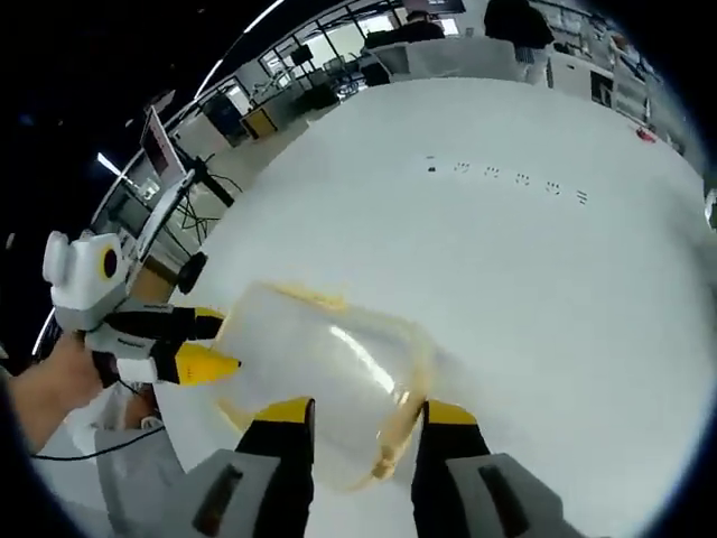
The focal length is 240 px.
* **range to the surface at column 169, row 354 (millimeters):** 115
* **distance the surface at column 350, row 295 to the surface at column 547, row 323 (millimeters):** 190
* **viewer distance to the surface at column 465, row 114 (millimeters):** 324
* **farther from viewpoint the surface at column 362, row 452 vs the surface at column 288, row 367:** surface at column 288, row 367
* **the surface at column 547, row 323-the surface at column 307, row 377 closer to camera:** surface at column 547, row 323
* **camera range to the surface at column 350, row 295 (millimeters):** 242
